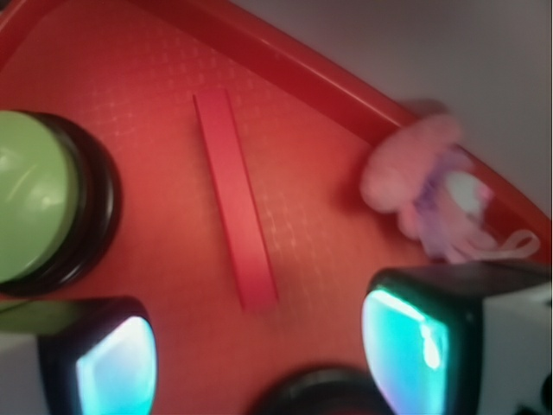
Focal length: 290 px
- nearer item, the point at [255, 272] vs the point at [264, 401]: point at [255, 272]
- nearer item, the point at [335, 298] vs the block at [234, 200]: block at [234, 200]
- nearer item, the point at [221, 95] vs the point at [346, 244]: point at [221, 95]
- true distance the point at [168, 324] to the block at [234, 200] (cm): 6.9
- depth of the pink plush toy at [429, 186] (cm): 12.5
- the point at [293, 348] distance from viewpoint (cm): 13.5
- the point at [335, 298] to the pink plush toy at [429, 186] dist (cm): 6.8
